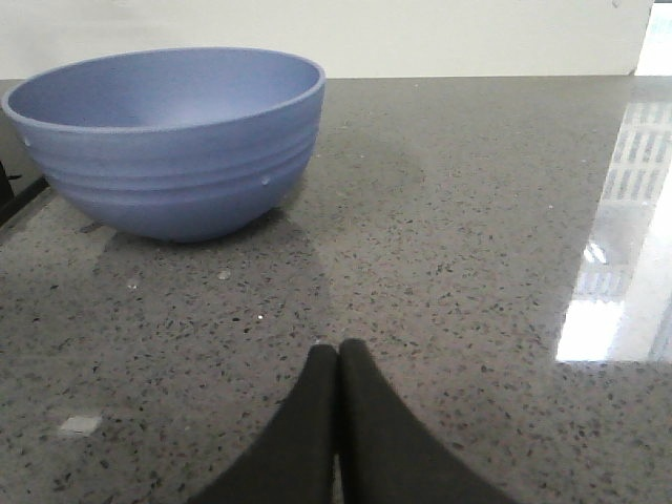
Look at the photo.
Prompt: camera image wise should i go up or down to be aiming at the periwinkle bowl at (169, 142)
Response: up

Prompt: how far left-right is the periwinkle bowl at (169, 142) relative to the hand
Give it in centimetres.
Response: 6.4 to the left

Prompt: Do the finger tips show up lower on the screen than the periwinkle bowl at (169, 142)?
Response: yes

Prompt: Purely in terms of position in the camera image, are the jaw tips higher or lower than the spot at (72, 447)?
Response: higher

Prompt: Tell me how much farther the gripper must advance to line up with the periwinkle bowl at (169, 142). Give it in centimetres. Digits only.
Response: 9.8

